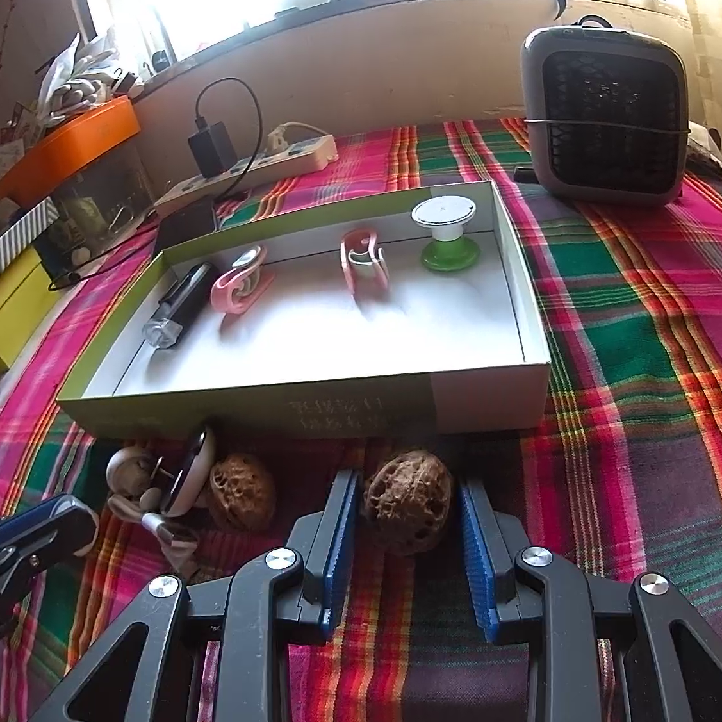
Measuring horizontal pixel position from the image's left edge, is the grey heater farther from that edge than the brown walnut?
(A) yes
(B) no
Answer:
A
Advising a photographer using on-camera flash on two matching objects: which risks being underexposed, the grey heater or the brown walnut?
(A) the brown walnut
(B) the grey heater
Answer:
B
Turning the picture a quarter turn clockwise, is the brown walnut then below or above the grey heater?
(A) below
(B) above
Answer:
B
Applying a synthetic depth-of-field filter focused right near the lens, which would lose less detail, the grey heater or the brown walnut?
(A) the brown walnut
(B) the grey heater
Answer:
A
